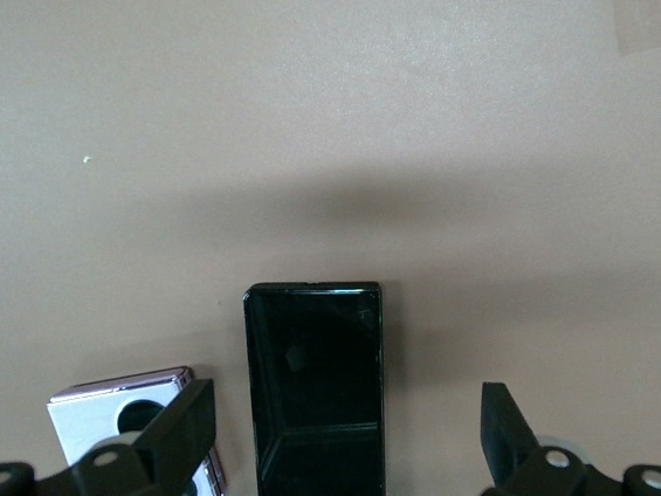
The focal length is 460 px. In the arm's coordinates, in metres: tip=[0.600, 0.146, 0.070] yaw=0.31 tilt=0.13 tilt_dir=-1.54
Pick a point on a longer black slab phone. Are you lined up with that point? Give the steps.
Longer black slab phone: pixel (312, 332)
Going straight down, the gripper lands at: (362, 315)
Gap right in the picture ≈ -0.025 m
Gap up in the picture ≈ -0.010 m
Picture right, in the arm's axes = (cos(yaw), sin(yaw)) = (cos(0.31), sin(0.31)) = (0.952, 0.305)
Picture up, in the arm's axes = (-sin(yaw), cos(yaw)) = (-0.305, 0.952)
Move = gap right × picture right + gap up × picture up = -0.025 × (0.952, 0.305) + (-0.010) × (-0.305, 0.952) = (-0.021, -0.017) m
New position = tip + move = (0.600, 0.146) + (-0.021, -0.017) = (0.579, 0.129) m
Distance to move = √((-0.021)² + (-0.017)²) = 0.027 m
Lined up (within 0.02 m)? 0.027 ≥ 0.02, so no
